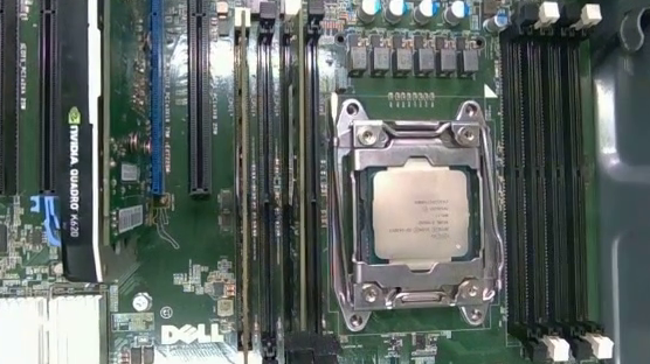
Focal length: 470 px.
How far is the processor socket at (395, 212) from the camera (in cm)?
21.5
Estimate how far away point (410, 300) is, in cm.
20.4
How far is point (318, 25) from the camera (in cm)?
19.4
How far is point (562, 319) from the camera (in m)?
0.21
